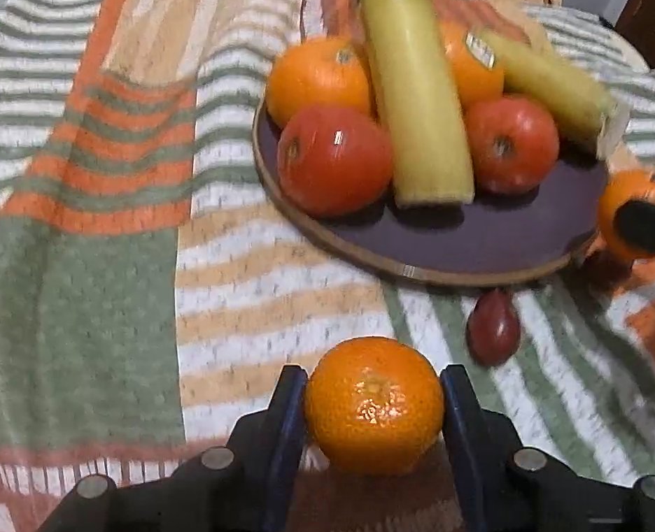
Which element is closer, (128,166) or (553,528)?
(553,528)

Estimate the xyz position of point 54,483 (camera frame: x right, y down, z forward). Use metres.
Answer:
(-0.101, 0.077, 0.118)

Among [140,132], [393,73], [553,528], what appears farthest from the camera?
[140,132]

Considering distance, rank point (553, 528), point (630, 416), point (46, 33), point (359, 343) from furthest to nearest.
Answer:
point (46, 33) > point (630, 416) > point (359, 343) > point (553, 528)

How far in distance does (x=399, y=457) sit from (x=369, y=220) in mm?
114

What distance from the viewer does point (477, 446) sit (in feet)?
0.26

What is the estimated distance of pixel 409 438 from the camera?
0.312 feet

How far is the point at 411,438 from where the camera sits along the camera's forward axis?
0.10 metres

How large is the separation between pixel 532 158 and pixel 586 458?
12.9 cm

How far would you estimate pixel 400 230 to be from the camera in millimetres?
188

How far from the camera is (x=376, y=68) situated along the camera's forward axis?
0.17m

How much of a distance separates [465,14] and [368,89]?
0.21m

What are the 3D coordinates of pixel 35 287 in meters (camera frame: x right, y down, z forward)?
(-0.127, 0.009, 0.155)

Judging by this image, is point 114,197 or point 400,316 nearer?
point 400,316

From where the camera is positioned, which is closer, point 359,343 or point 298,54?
point 359,343

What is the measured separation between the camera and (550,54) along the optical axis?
292mm

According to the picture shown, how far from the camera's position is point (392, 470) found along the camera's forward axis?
99 millimetres

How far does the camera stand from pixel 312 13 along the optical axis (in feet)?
0.95

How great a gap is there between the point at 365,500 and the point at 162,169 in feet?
0.58

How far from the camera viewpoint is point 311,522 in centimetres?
11.9

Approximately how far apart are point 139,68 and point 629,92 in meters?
0.38

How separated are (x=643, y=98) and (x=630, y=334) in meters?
0.26

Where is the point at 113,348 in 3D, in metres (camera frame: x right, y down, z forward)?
(-0.084, 0.031, 0.151)
